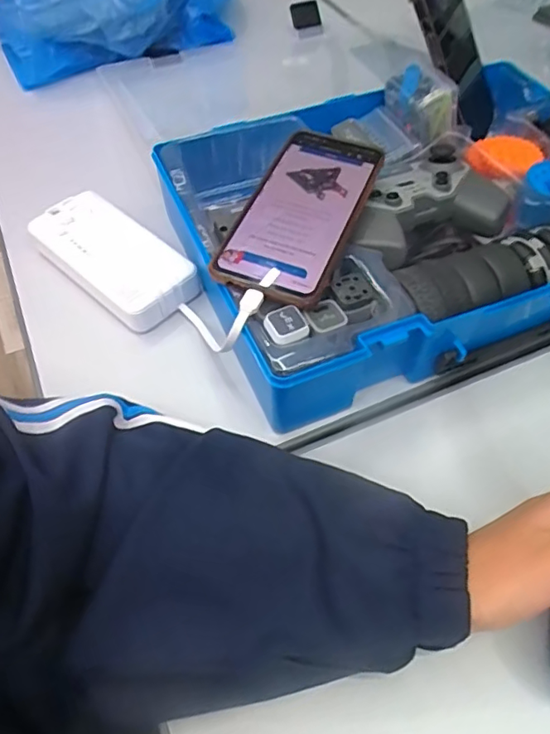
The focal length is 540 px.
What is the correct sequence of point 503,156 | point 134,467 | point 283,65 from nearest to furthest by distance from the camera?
1. point 134,467
2. point 503,156
3. point 283,65

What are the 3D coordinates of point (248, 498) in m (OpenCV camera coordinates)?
(-0.014, 0.068, 0.279)

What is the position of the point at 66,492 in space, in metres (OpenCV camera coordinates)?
(-0.106, 0.064, 0.272)

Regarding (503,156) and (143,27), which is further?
(143,27)

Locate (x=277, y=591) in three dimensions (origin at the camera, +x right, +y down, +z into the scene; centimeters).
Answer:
(0.1, 11.0, 26.3)

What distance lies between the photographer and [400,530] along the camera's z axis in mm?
272

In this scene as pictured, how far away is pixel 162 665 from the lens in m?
0.258

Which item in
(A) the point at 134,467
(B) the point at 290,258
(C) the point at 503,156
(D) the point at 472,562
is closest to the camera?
(D) the point at 472,562

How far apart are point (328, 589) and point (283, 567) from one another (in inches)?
0.94

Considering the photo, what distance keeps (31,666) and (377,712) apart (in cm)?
22.8

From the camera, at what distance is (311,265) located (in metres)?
0.347

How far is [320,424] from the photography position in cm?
36.8

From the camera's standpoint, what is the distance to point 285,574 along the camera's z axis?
265 mm

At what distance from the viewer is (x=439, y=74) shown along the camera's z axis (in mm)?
445

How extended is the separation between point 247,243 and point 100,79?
0.417m

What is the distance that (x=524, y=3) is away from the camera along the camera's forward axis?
2.330ft

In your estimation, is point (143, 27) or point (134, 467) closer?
point (134, 467)

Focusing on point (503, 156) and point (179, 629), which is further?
point (503, 156)

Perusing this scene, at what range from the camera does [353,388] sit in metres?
0.363

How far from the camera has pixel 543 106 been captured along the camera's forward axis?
1.541 feet

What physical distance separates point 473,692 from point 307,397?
185 millimetres

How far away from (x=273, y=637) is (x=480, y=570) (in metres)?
0.103

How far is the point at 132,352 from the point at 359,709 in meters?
0.273
